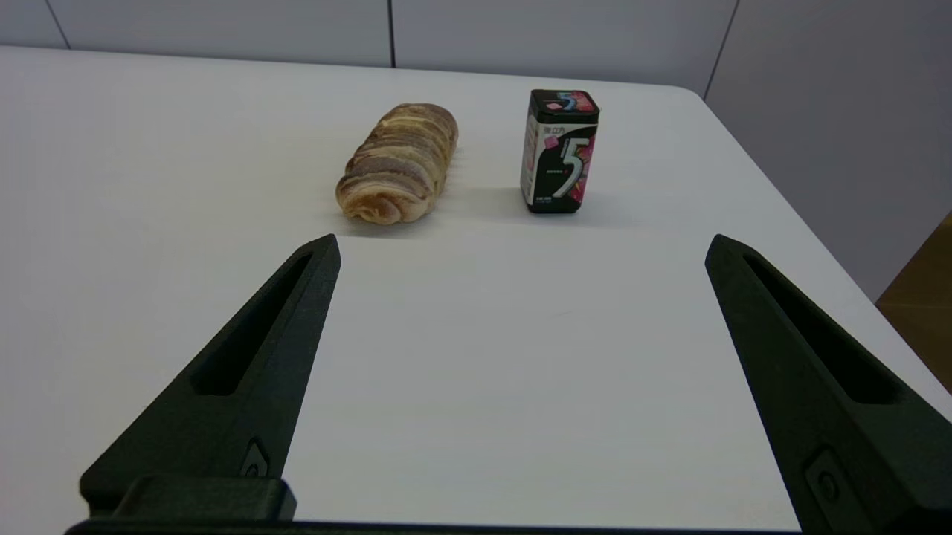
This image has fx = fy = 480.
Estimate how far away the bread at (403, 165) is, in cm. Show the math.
Real size ≈ 6.4 cm
Edges: (361, 146), (443, 184)
Size in the image = √((443 − 361)² + (184 − 146)²) = 90 px
Distance = focal length × real size ÷ size in the image = 480 × 6.4 ÷ 90 = 34.1 cm
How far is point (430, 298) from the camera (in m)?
0.288
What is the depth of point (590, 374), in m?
0.249
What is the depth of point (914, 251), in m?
0.801
